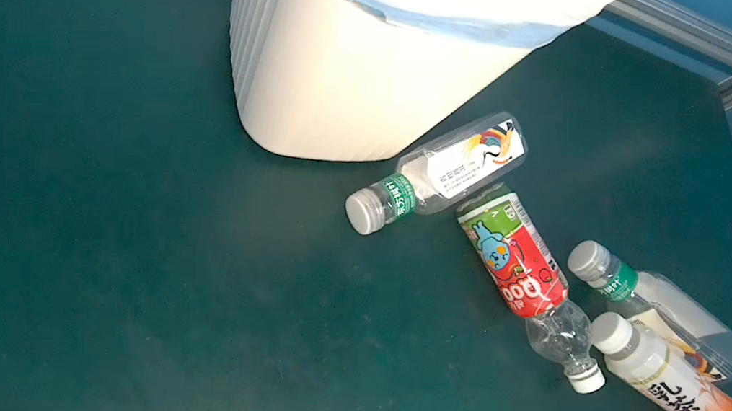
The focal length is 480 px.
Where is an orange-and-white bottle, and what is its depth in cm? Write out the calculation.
Pixel: (646, 363)
Edge pixels: (658, 403), (690, 362)
Span in pixels = sqrt((690 - 658)^2 + (403 - 362)^2) = 52 px
Physical span ≈ 5.1 cm
Distance = focal length * physical span / span in pixels = 480 * 5.1 / 52 = 47.1 cm
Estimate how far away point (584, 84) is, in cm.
67.2
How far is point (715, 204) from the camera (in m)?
0.68
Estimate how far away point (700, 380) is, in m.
0.50
